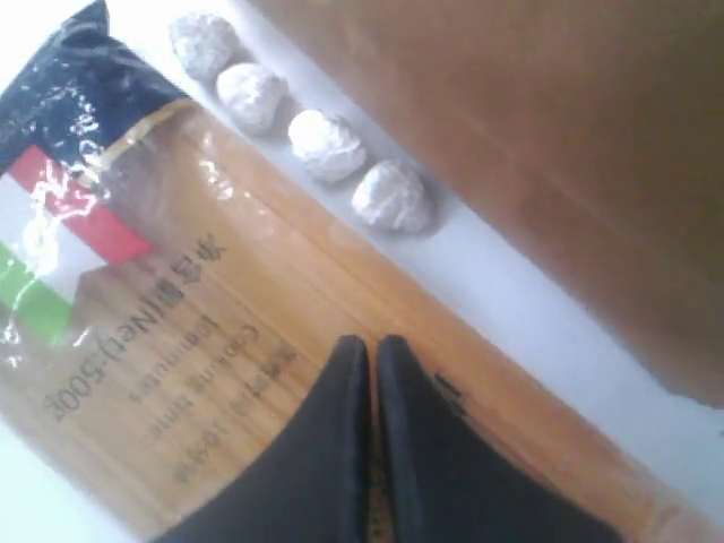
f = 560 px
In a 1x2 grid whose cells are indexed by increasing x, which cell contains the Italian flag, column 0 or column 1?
Column 0

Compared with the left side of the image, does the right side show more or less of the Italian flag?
Less

